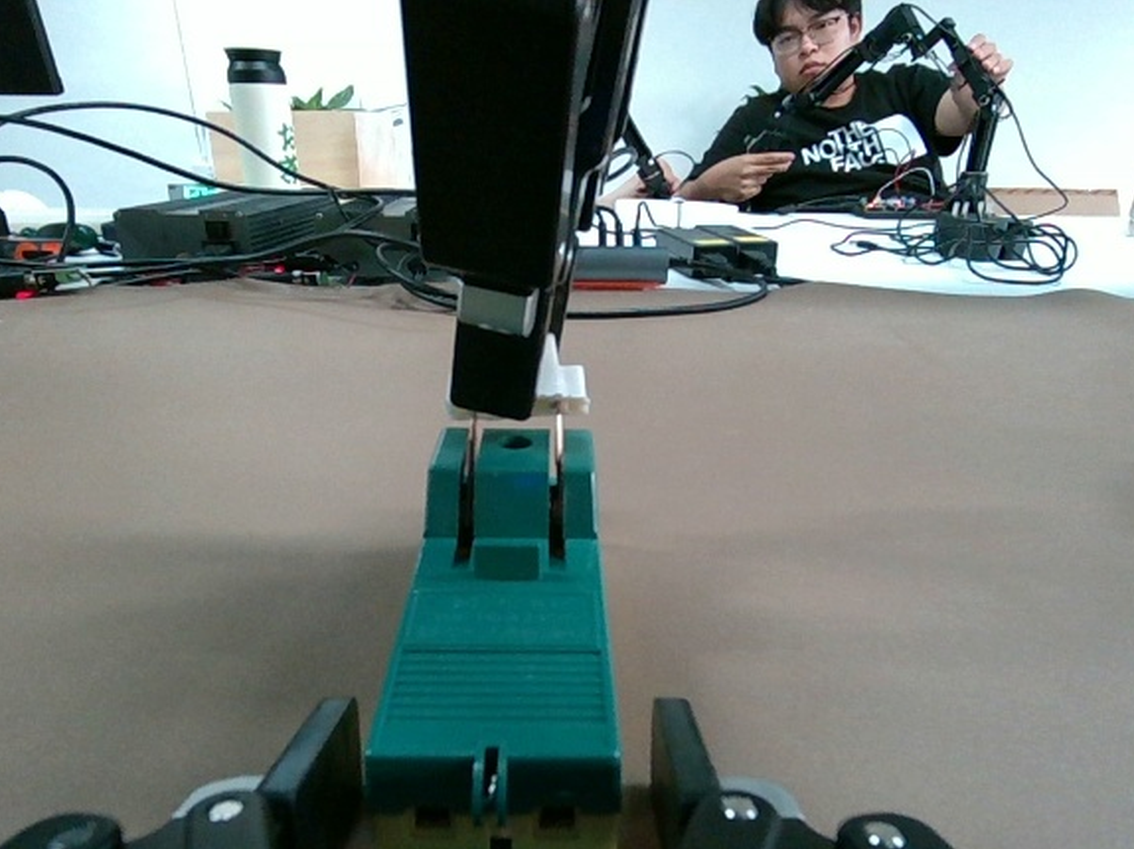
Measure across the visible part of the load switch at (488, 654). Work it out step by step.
Actual span ≈ 4.2 cm
Edge pixels: (392, 654), (611, 654)
Span in the image = 611 − 392 = 219 px
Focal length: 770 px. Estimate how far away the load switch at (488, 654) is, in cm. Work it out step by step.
Depth = focal length × actual span ÷ span in the image = 770 × 4.2 ÷ 219 = 14.8 cm
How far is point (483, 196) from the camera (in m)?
0.139
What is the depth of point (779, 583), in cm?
22.7
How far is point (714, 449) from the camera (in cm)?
32.0
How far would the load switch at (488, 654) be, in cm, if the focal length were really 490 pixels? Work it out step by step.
Depth = focal length × actual span ÷ span in the image = 490 × 4.2 ÷ 219 = 9.4 cm
